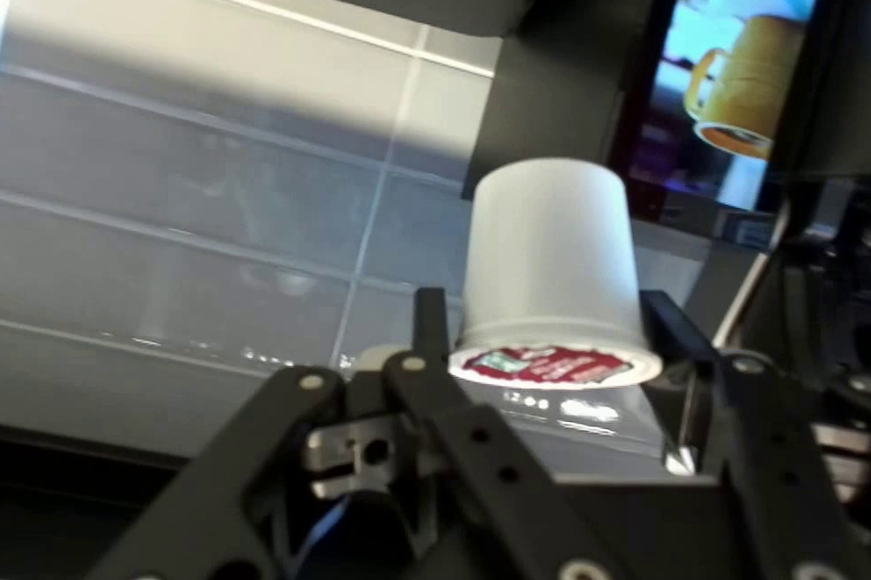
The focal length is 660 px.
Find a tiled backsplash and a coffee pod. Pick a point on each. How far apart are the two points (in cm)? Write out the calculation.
Tiled backsplash: pixel (154, 215), depth ~ 56.7 cm
Coffee pod: pixel (553, 320), depth ~ 14.6 cm
Difference across the image ~ 26.2 cm
Depth difference = 56.7 - 14.6 = 42.1 cm
Total distance = sqrt(difference across the image**2 + depth difference**2) = sqrt(26.2**2 + 42.1**2) = 49.6 cm
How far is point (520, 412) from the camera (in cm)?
63.6
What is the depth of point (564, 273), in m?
0.152
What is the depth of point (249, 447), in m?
0.099
